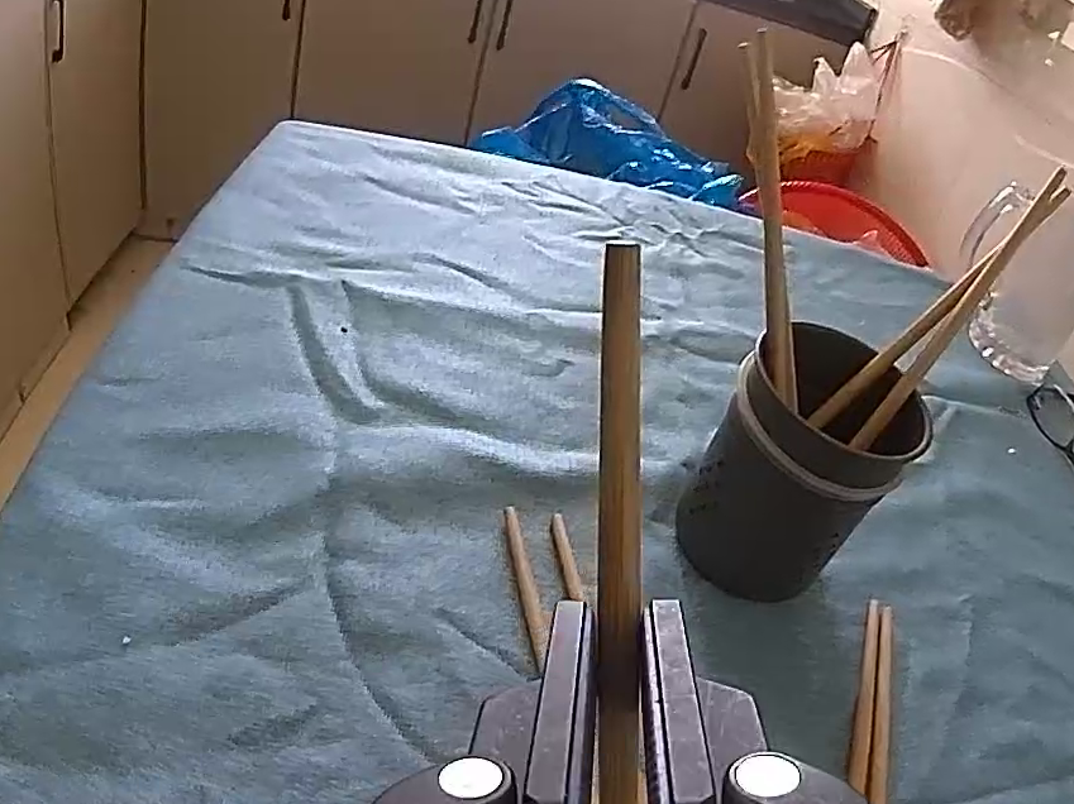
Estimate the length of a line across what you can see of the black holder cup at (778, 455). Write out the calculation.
Physical size: about 7.1 cm
Endpoints: (726, 410), (858, 523)
Apparent size = sqrt((858 - 726)^2 + (523 - 410)^2) = 174 px
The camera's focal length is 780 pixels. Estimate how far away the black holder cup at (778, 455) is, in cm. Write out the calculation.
Depth = focal length * physical size / apparent size = 780 * 7.1 / 174 = 31.8 cm
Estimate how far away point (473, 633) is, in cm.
28.8
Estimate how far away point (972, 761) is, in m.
0.302
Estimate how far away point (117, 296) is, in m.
1.386
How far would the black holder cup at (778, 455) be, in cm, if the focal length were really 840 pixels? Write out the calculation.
Depth = focal length * physical size / apparent size = 840 * 7.1 / 174 = 34.3 cm
